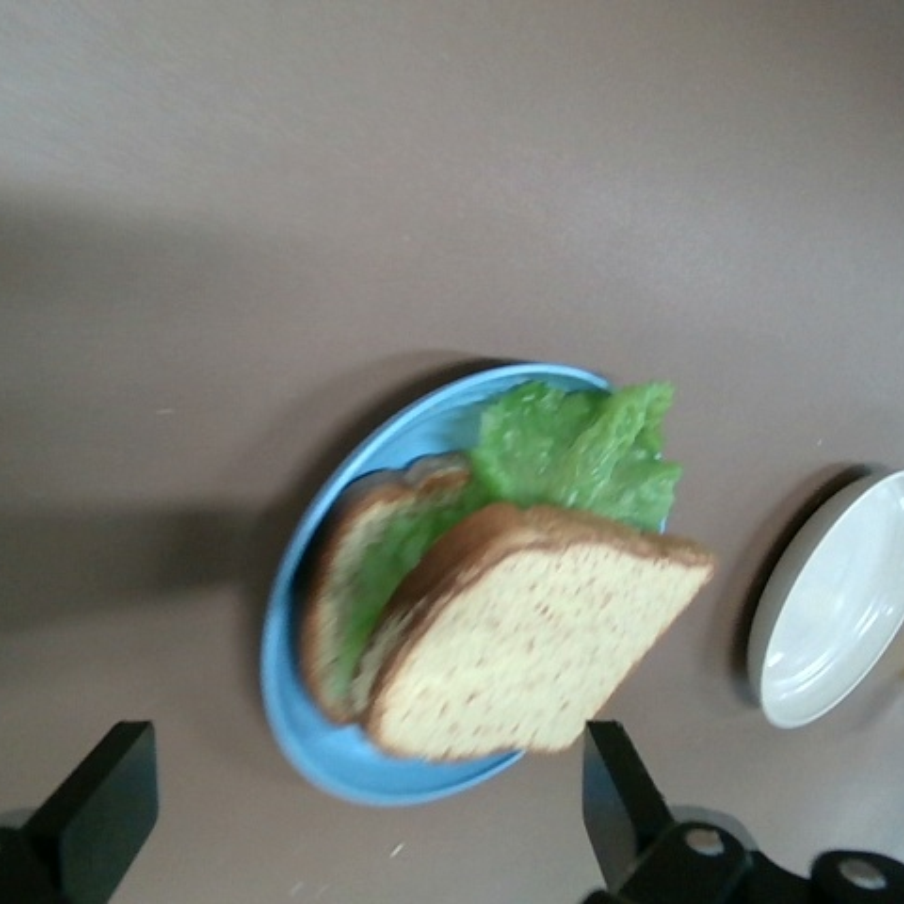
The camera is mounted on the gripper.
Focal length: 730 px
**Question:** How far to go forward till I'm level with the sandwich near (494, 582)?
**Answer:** 0.081 meters

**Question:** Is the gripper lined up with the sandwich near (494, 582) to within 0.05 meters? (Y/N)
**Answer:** Y

